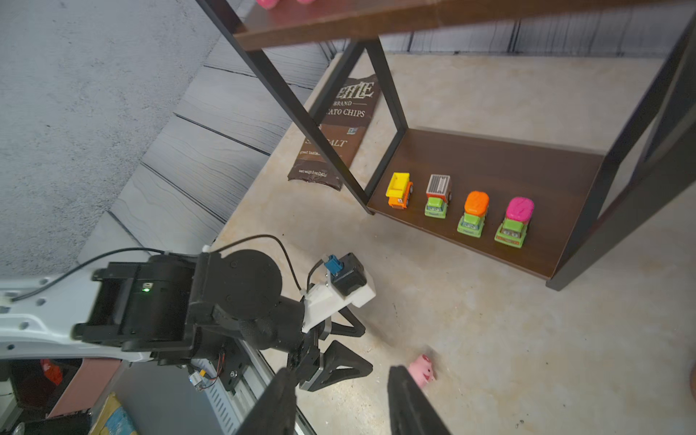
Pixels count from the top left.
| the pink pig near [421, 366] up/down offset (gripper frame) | 21.1 centimetres down. |
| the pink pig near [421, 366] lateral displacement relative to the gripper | 9.8 centimetres right. |
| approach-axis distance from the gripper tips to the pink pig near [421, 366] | 15.3 centimetres. |
